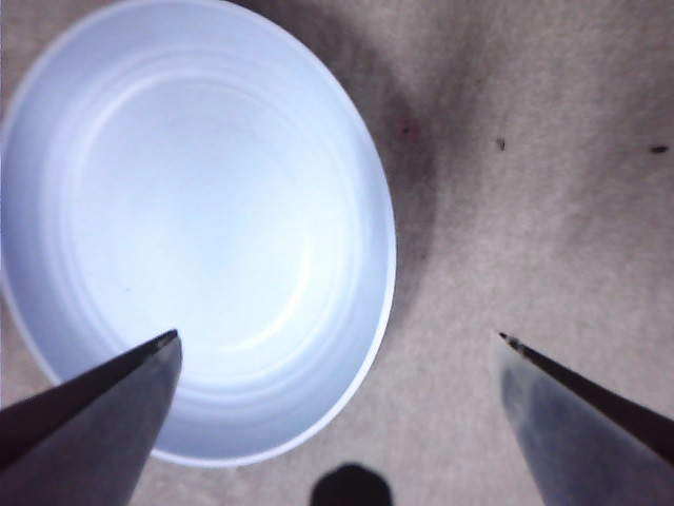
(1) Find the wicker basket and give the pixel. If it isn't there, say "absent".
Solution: absent
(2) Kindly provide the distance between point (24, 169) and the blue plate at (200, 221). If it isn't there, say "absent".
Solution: 10.0 centimeters
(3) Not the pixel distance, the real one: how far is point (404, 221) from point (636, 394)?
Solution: 11.1 centimeters
